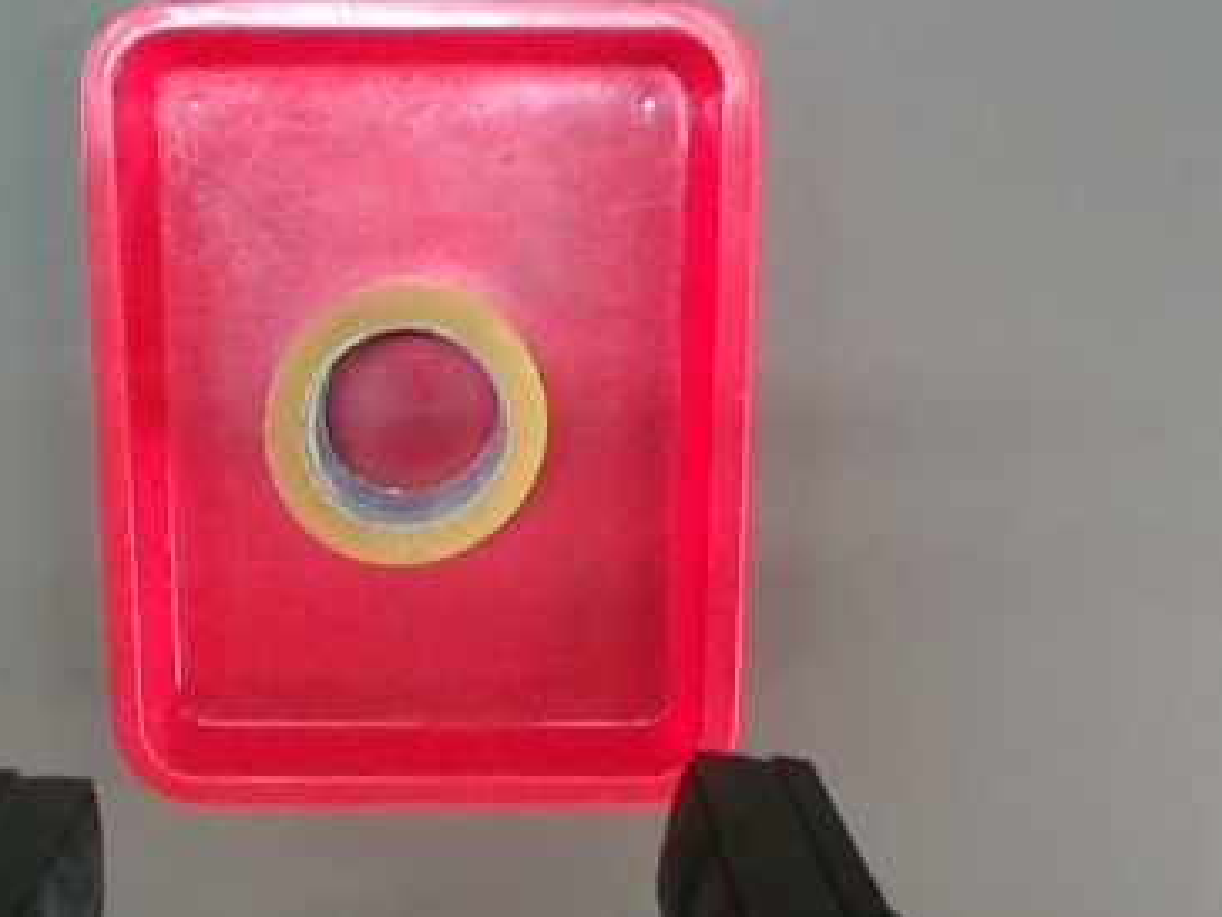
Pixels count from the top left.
The tape roll, the red tray @ (417, 253): which is bigger in real life? Answer: red tray
To get the red tray @ (417, 253) onto the tape roll, is the required image direction down or up? Answer: down
